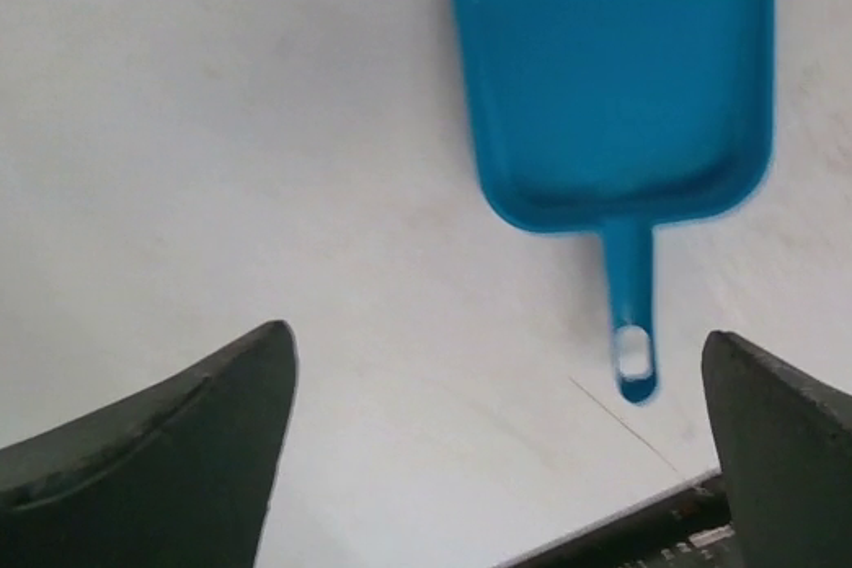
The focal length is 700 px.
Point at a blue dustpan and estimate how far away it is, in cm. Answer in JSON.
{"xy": [616, 33], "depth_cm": 28.4}
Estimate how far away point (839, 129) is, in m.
0.288
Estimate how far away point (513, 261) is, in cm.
30.9
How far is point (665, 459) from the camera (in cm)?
32.6
